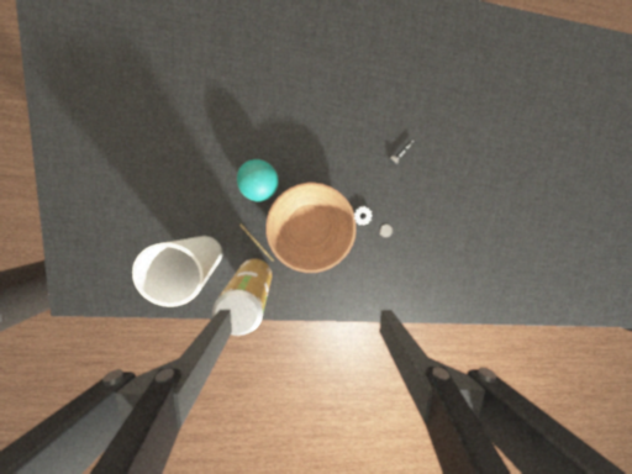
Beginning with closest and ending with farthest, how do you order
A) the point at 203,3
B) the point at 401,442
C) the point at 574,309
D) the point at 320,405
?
the point at 203,3 < the point at 574,309 < the point at 320,405 < the point at 401,442

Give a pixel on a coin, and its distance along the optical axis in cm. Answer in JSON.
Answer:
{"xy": [385, 231], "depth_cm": 38.5}

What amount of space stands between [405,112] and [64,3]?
47.9 cm

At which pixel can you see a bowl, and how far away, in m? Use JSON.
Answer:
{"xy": [311, 227], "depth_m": 0.367}

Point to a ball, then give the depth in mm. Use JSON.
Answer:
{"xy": [257, 179], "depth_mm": 295}

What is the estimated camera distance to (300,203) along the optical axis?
353mm

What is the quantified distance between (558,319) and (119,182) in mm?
836

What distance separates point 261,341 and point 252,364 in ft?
0.471

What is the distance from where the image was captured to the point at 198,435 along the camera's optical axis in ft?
4.046

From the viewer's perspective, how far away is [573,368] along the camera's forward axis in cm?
145.9

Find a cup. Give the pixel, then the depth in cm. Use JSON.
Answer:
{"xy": [175, 269], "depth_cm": 31.2}

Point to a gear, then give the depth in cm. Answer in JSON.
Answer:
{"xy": [367, 215], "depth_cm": 36.7}

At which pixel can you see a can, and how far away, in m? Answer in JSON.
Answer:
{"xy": [246, 295], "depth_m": 0.242}

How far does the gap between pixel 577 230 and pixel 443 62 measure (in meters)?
0.405

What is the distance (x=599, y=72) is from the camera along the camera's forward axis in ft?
1.251

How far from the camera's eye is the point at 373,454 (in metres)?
1.395

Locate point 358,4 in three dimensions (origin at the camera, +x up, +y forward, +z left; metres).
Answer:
(0.335, 0.323, -0.061)

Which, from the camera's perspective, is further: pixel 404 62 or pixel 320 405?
pixel 320 405

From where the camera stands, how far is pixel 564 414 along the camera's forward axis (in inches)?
59.86

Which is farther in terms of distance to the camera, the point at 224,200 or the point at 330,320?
the point at 330,320

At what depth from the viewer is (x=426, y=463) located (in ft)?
4.778

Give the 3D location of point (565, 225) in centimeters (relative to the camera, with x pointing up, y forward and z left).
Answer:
(2.2, 42.5, -47.4)

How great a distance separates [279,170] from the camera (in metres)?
0.350
